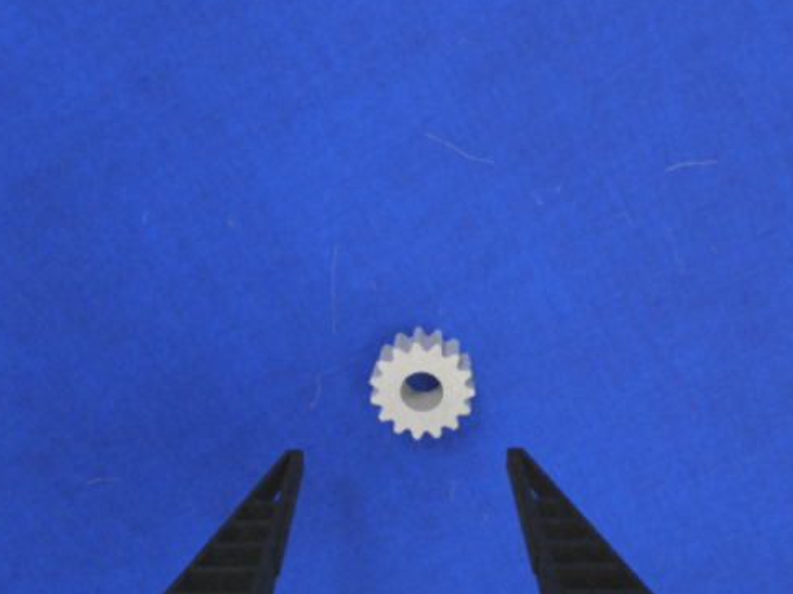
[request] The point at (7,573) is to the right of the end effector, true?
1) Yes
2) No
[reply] 2
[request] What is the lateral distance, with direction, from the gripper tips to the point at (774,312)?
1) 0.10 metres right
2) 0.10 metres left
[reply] 1
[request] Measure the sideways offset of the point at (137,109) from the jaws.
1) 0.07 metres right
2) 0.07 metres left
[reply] 2
